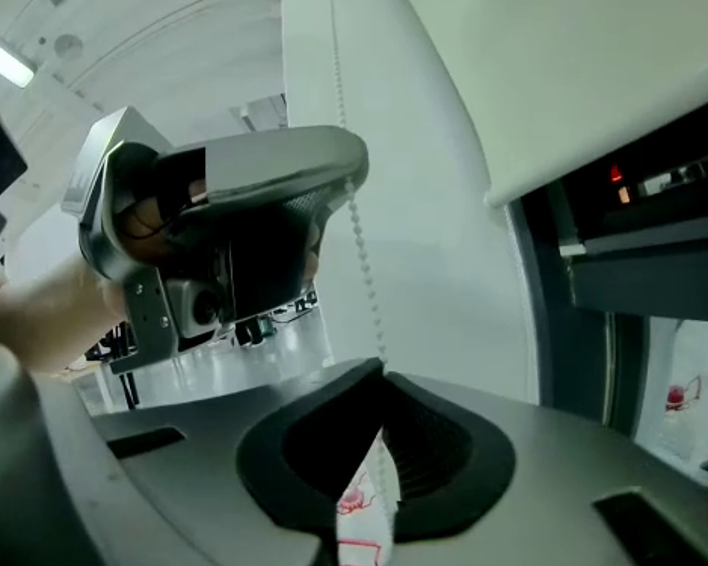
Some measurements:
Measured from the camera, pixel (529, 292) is 21.6 cm away.
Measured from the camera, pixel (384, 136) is 24.1 cm away.
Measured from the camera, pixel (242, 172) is 8.7 cm away.
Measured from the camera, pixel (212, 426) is 5.7 cm away.
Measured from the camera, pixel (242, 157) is 8.7 cm away.
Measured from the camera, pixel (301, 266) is 14.5 cm away.
